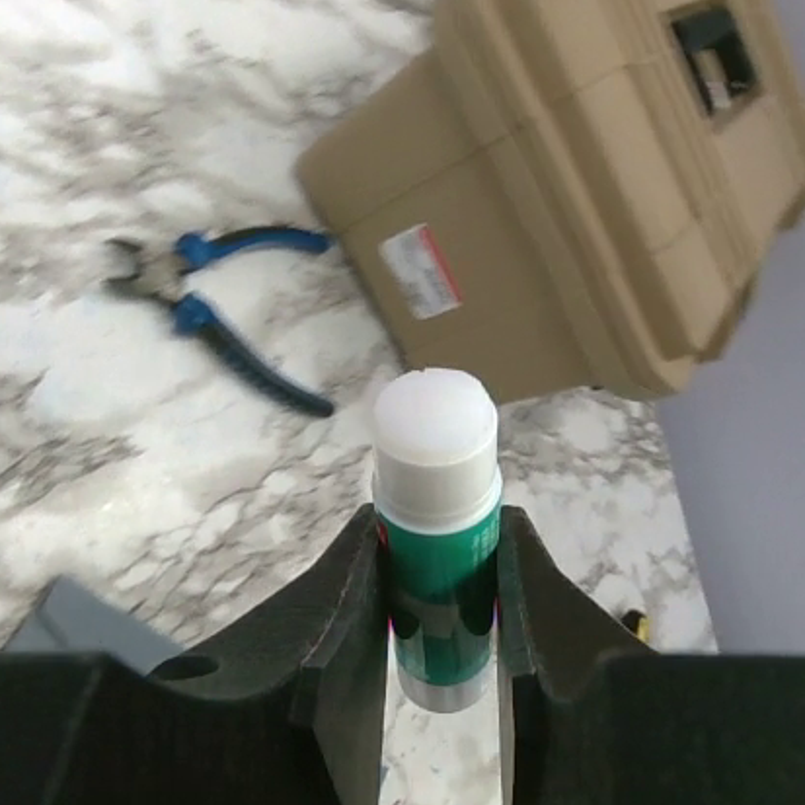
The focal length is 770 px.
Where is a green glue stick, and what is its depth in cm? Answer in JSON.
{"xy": [437, 421], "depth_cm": 10.4}
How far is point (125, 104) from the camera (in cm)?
41.8
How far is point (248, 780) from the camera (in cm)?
4.1
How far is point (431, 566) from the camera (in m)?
0.114
